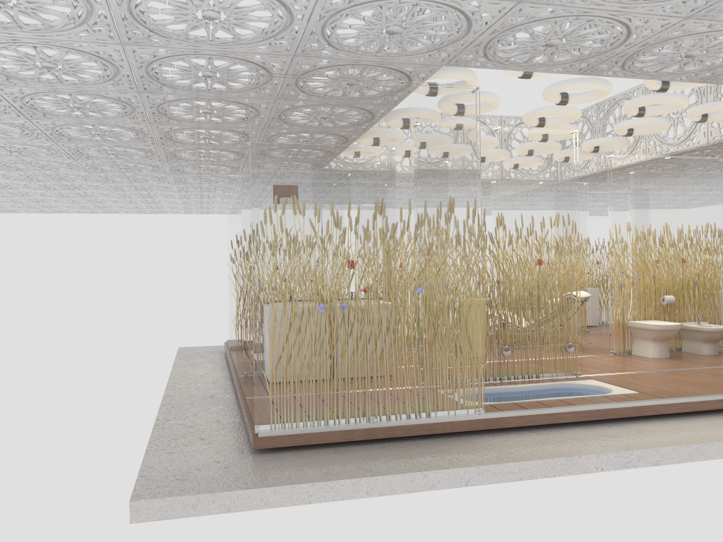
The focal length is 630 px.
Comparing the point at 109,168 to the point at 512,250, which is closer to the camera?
the point at 512,250

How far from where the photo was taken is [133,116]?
6.46 metres

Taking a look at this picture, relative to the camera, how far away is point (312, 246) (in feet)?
15.2

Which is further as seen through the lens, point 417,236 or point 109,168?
point 109,168

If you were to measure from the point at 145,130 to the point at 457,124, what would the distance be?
3.91 m

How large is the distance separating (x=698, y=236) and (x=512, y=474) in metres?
5.76

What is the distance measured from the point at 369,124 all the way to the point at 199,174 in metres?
6.37

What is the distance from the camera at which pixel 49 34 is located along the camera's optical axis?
421 cm

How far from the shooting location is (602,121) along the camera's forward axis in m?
10.9

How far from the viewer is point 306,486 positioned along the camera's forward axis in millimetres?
3931

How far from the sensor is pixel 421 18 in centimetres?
406

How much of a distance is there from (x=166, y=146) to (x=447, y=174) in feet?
15.0

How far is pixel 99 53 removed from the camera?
460 centimetres

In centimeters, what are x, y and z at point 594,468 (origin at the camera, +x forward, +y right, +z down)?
(444, 165, 140)

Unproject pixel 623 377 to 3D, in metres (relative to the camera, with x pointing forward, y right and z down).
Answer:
(6.48, 2.71, 1.11)

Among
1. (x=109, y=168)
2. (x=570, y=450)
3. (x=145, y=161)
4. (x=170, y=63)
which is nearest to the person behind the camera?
(x=570, y=450)

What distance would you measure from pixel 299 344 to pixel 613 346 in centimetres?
522

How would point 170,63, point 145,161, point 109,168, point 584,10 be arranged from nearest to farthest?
1. point 584,10
2. point 170,63
3. point 145,161
4. point 109,168

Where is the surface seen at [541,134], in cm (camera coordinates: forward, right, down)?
(648, 187, -141)

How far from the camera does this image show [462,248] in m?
4.91

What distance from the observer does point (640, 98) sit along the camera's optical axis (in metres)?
7.19

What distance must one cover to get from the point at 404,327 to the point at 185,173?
22.1ft

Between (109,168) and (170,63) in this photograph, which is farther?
(109,168)
